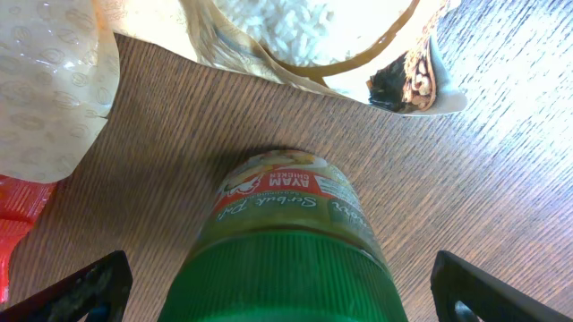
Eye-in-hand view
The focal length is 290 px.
> Compared with the beige rice packet at [183, 25], which side is the green jar at [285, 264] on in the image, left or right?
A: right
B: left
A
> Picture-wise, does getting the beige rice packet at [183, 25] to the green jar at [285, 264] require moving it down or up?
A: up
B: down
B
> Hey, can you tell me whether the green jar at [285, 264] is closer to the camera or farther from it than the beige rice packet at [183, 25]?
A: farther
B: closer
B
